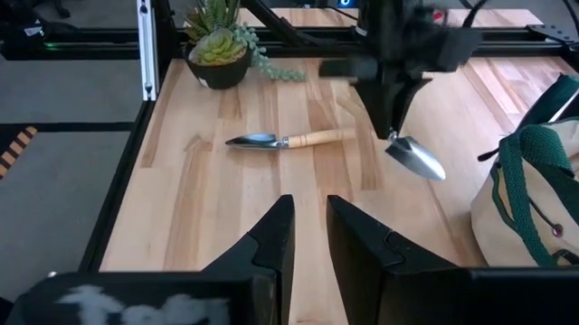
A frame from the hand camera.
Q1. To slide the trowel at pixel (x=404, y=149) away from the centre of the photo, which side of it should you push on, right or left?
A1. left

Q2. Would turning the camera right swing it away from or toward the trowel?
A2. toward

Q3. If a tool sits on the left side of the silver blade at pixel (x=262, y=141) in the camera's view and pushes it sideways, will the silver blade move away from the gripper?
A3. no

